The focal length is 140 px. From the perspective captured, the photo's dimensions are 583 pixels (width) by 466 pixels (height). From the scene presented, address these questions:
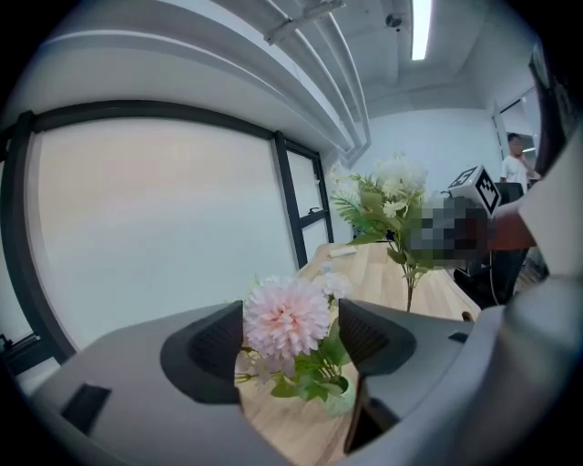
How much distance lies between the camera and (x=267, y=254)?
1054mm

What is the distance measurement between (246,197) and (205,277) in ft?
1.885

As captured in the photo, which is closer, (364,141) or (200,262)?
(200,262)

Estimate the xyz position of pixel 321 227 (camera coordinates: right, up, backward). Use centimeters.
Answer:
(39.6, 8.4, -181.3)

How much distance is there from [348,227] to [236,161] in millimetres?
1663

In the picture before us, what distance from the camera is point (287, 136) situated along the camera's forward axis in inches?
47.55

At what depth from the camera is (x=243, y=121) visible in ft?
2.652

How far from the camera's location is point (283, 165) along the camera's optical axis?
115.1 centimetres

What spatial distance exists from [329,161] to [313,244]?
117.2cm

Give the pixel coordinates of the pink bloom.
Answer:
(287, 319)

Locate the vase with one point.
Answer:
(339, 398)

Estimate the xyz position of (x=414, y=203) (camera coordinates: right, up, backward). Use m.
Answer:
(0.139, 0.034, -0.124)

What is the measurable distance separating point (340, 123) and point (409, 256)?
1.925 m

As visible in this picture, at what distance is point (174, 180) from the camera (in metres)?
0.538

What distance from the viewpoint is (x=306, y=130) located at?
3.707 ft

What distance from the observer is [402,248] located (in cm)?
16.0

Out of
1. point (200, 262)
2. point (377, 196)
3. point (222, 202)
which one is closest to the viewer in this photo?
point (377, 196)

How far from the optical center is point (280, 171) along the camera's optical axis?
1.166 metres

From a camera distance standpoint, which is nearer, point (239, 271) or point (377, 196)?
point (377, 196)
